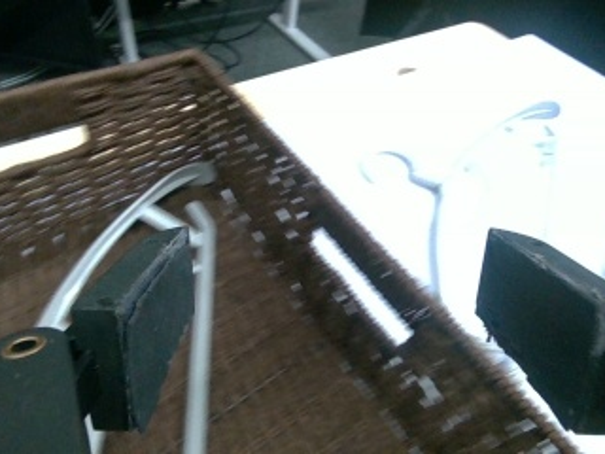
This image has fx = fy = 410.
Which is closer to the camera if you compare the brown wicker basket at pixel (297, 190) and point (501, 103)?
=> The brown wicker basket at pixel (297, 190) is closer to the camera.
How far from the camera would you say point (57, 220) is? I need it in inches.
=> Somewhere near 11.6 in.
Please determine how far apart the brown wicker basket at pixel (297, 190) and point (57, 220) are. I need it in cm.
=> Estimated: 18.4 cm.
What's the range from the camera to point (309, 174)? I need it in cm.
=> That's 22.3 cm.
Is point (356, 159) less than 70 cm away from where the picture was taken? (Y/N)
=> Y.
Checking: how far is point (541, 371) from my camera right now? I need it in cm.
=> Approximately 7.8 cm.
